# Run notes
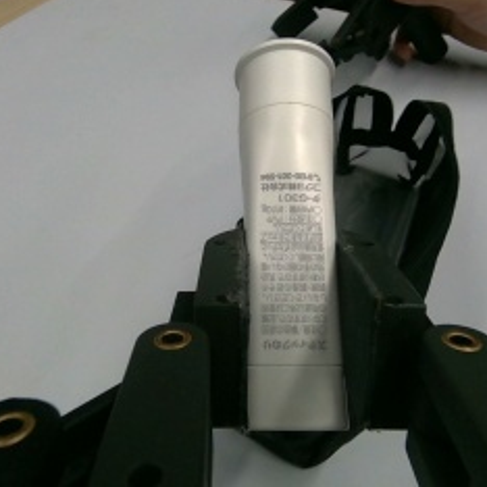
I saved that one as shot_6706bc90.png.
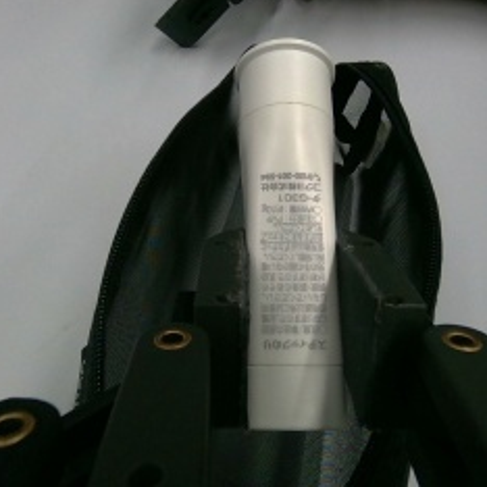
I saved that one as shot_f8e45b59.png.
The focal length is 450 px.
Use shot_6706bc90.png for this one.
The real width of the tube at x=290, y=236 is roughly 1.9 centimetres.
